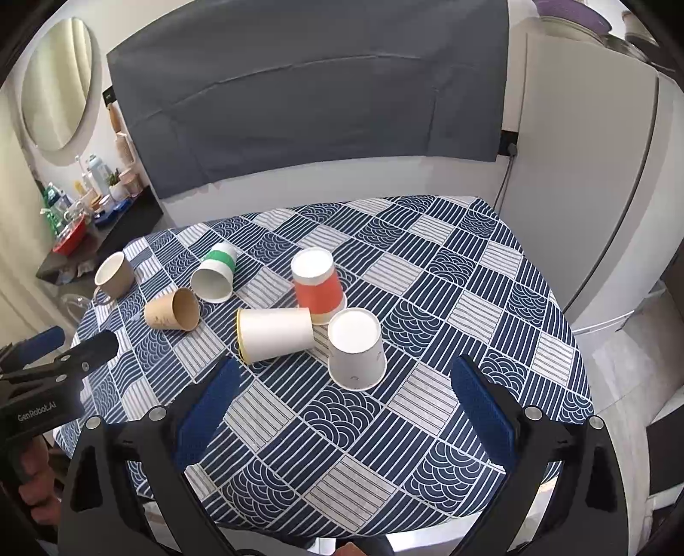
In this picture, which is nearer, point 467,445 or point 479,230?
point 467,445

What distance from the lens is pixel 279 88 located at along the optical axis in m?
0.529

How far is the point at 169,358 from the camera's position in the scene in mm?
338

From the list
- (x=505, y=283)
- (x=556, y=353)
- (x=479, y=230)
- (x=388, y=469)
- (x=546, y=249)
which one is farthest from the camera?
(x=546, y=249)

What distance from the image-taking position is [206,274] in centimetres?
38.2

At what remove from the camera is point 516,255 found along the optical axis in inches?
16.12

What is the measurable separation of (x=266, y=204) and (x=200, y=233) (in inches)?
12.10

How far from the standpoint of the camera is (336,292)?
34.4cm

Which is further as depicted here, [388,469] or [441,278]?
[441,278]

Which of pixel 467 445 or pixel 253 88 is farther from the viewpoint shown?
pixel 253 88

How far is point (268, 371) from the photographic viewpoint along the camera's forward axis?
1.051 ft

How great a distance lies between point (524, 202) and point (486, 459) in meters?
0.752

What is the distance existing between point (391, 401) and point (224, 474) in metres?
0.223

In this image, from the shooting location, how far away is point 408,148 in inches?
26.77

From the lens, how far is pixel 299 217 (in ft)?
1.779

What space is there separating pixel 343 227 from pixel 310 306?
0.218m

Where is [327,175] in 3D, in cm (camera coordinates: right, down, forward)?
(-4.3, -30.6, 74.9)

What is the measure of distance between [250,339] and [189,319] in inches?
6.30

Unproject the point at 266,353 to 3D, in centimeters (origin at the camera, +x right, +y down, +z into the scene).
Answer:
(-9.0, 9.0, 29.9)

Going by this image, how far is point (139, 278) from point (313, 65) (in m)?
0.649

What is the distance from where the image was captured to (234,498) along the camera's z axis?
0.669 feet

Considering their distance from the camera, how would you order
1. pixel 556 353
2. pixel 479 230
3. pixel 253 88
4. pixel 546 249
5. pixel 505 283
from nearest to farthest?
pixel 556 353 < pixel 505 283 < pixel 479 230 < pixel 253 88 < pixel 546 249

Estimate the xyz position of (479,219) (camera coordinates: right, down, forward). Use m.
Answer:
(0.288, -0.124, 0.493)
